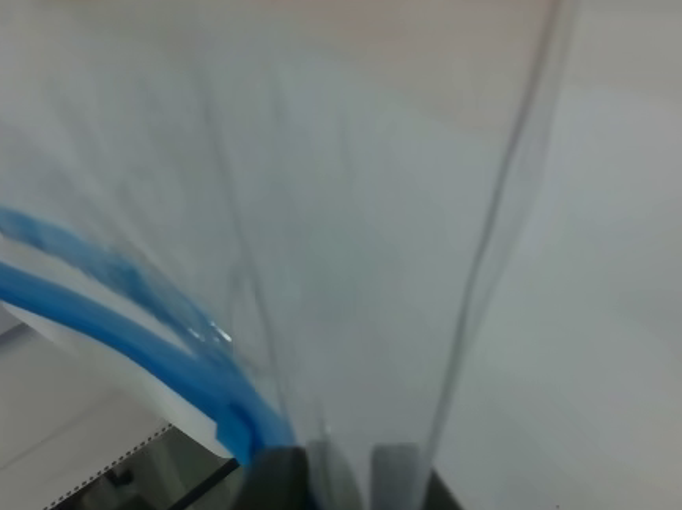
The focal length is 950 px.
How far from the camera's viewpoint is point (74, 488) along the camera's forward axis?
1.35 m

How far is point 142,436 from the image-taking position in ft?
4.54

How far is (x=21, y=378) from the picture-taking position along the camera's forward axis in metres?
1.22

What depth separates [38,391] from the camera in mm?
1244

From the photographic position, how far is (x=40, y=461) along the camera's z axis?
1298mm

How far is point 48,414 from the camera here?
1.27m

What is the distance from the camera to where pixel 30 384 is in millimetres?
1234

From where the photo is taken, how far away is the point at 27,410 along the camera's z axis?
1.25 m
